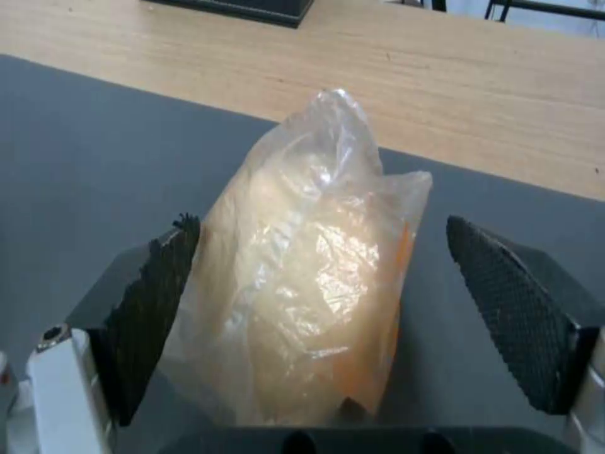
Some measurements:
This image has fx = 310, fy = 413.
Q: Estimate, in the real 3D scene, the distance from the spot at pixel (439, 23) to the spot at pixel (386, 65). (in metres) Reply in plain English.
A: 0.123m
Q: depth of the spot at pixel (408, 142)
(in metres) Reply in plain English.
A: 0.215m.
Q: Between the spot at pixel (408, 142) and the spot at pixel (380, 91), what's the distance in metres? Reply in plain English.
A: Somewhere around 0.056m.
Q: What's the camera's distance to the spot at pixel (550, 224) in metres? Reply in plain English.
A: Roughly 0.175m.
